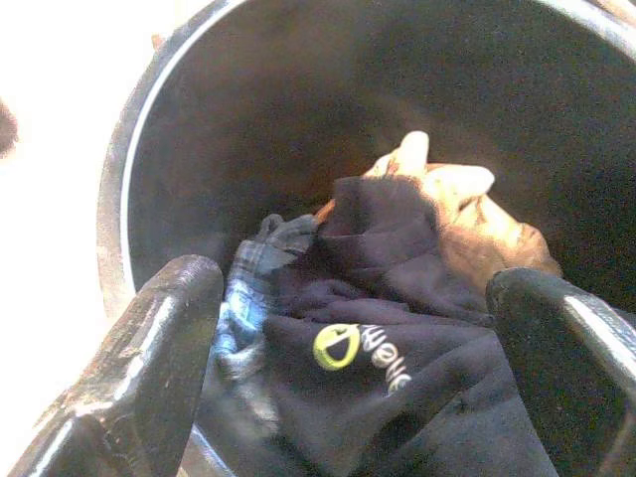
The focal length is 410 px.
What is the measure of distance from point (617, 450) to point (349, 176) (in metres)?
0.33

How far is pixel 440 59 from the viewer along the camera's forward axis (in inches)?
10.86

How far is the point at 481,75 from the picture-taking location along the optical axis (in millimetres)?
278

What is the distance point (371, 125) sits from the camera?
33.5 cm

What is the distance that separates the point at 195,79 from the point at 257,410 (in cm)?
17.7

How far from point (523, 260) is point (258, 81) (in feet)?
0.79

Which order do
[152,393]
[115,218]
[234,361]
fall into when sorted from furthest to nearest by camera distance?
[234,361], [115,218], [152,393]

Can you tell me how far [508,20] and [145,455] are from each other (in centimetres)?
28.0

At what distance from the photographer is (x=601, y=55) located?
0.771 ft

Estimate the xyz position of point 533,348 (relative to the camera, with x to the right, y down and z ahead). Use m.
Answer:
(0.043, 0.022, 0.082)

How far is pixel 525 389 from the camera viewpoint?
8.6 cm

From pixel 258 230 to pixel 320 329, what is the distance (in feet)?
0.53

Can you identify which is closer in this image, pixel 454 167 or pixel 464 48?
pixel 464 48

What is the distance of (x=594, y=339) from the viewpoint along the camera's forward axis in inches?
2.57

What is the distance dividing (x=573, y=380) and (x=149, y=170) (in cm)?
15.5

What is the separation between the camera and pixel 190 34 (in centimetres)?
17.6

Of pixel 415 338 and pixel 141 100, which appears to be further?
pixel 415 338

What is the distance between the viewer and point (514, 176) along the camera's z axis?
0.32 metres

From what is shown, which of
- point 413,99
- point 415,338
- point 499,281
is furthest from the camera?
point 413,99

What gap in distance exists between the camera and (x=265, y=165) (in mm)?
319

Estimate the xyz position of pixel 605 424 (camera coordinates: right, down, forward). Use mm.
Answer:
(44, 28, 63)

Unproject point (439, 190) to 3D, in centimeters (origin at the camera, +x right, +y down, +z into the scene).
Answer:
(9.8, -4.1, 33.2)

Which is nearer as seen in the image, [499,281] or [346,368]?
[499,281]
